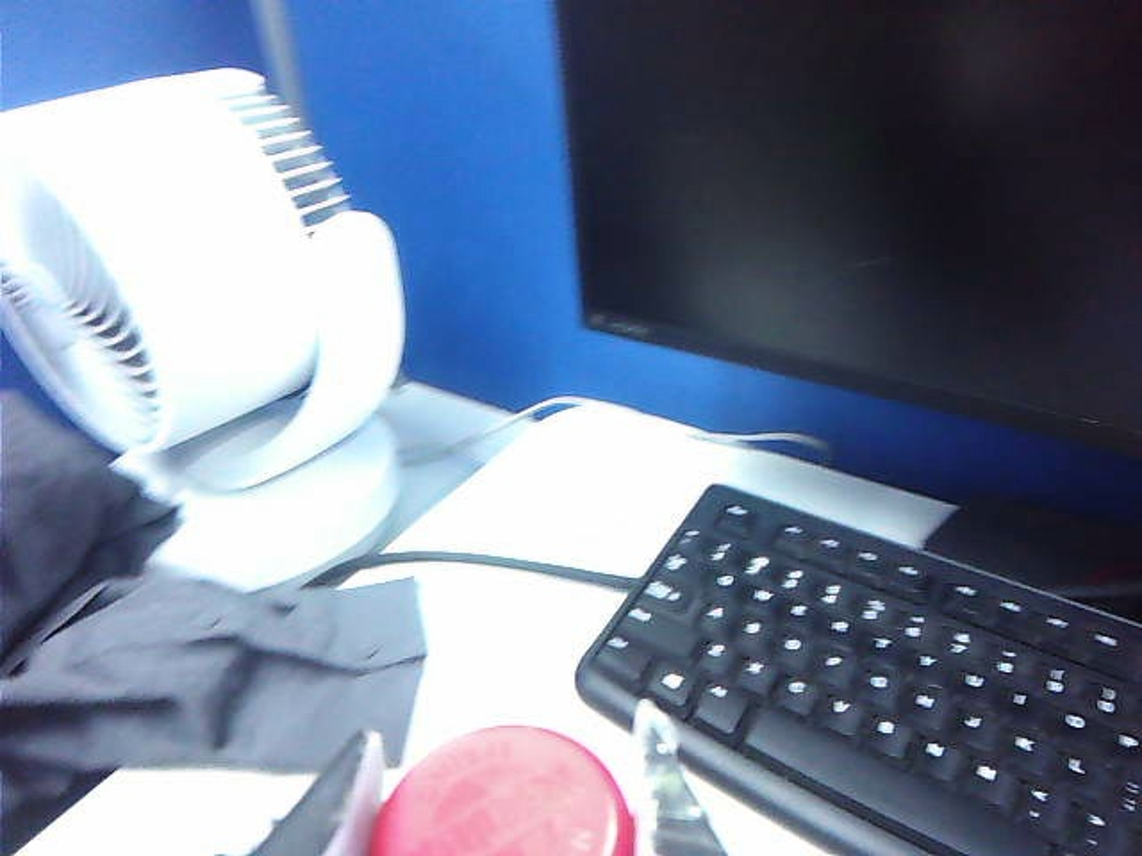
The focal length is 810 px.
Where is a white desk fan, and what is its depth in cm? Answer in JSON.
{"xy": [191, 271], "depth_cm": 40.7}
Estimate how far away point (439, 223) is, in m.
0.642
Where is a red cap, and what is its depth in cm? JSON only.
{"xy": [513, 789], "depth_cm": 9.1}
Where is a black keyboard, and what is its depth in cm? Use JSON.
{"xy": [902, 699], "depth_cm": 34.5}
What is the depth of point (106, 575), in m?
0.445
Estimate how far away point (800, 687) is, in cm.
35.5
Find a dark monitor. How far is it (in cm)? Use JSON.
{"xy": [875, 197], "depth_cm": 30.6}
